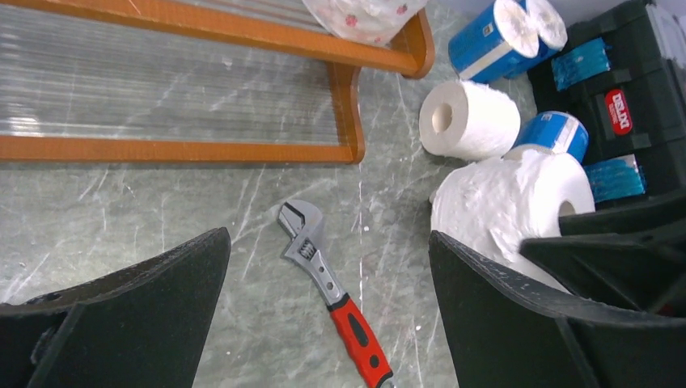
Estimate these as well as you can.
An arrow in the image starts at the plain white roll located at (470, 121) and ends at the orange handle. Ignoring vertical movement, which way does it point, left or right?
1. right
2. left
2. left
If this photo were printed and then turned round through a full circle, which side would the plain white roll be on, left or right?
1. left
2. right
2. right
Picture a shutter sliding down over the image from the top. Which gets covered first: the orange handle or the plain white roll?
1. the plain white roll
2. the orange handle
1. the plain white roll
